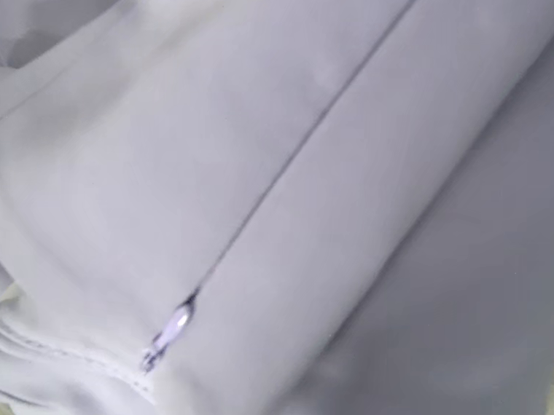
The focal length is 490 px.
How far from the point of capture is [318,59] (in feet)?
0.301

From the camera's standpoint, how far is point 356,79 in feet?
0.293

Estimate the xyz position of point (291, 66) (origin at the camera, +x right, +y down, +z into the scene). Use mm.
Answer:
(3, -25, 93)

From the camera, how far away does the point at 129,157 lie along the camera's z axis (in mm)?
114

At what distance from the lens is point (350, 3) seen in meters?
0.090

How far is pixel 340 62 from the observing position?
9.0 cm

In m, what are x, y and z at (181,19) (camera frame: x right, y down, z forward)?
(-0.023, -0.042, 0.116)

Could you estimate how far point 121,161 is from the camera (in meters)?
0.116

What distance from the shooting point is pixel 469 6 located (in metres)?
0.084

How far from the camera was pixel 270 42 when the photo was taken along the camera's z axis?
9.5 centimetres

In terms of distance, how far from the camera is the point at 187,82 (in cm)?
10.3
